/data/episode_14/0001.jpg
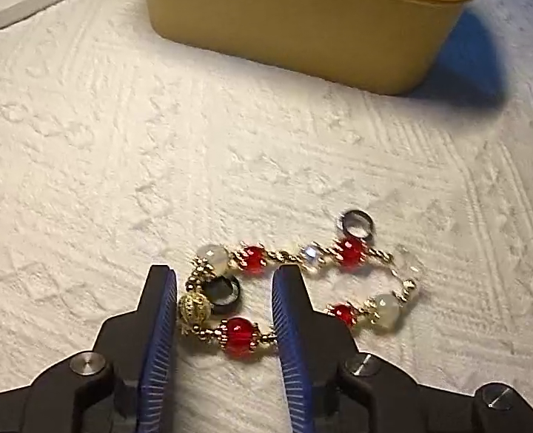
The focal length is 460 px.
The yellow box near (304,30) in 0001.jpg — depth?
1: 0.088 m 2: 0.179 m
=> 2
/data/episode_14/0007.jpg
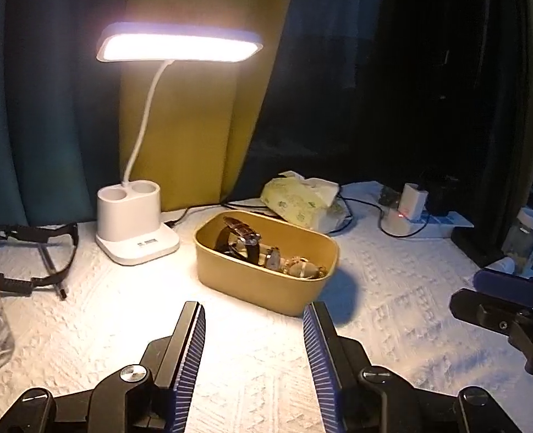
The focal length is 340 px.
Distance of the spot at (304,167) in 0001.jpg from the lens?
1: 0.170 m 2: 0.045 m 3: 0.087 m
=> 1
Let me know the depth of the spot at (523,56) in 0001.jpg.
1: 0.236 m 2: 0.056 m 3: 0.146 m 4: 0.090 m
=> 1
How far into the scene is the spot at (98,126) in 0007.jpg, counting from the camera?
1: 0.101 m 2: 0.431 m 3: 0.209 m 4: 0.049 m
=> 2
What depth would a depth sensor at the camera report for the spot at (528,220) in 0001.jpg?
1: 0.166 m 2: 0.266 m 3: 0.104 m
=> 1
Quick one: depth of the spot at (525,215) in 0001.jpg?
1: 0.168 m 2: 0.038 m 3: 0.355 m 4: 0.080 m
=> 1
